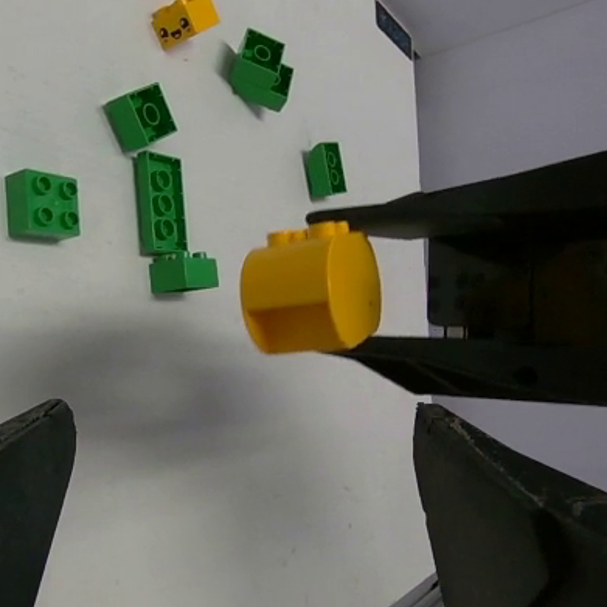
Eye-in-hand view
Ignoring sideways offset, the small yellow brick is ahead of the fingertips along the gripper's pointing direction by 338 mm.
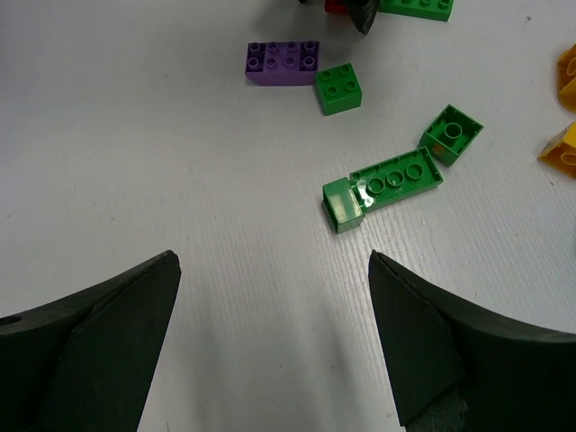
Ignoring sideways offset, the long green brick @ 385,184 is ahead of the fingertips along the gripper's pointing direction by 115 mm.
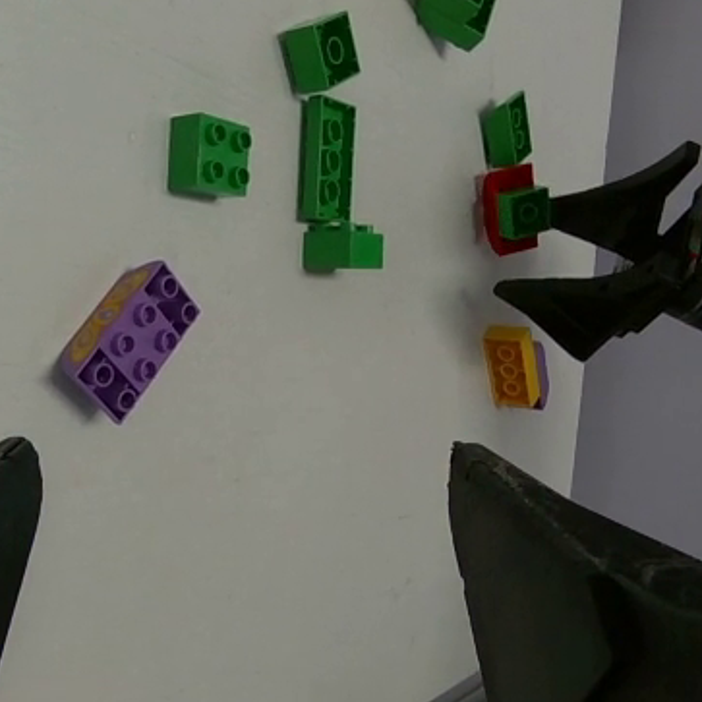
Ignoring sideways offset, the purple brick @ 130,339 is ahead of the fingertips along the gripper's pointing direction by 121 mm.
